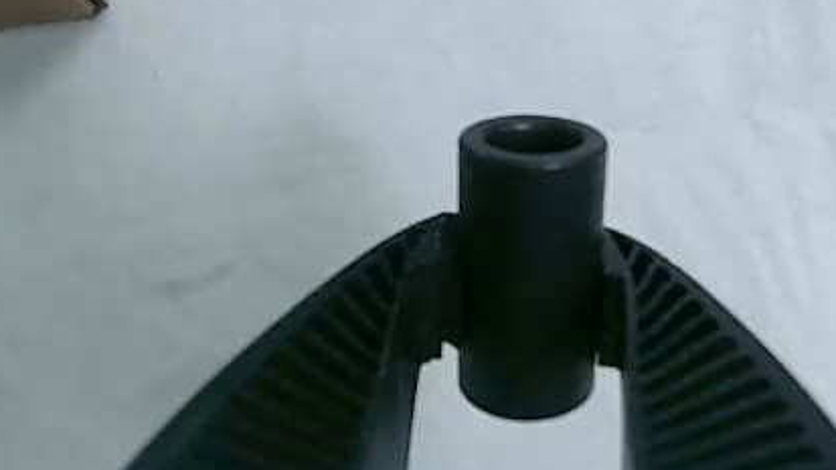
How wide is the black sleeve, so I know how far to open the claw?
(A) 3.2 centimeters (B) 2.1 centimeters
Answer: B
Measure the black sleeve for me, longest side.
(A) 4.4 centimeters (B) 9.0 centimeters (C) 2.2 centimeters
Answer: A
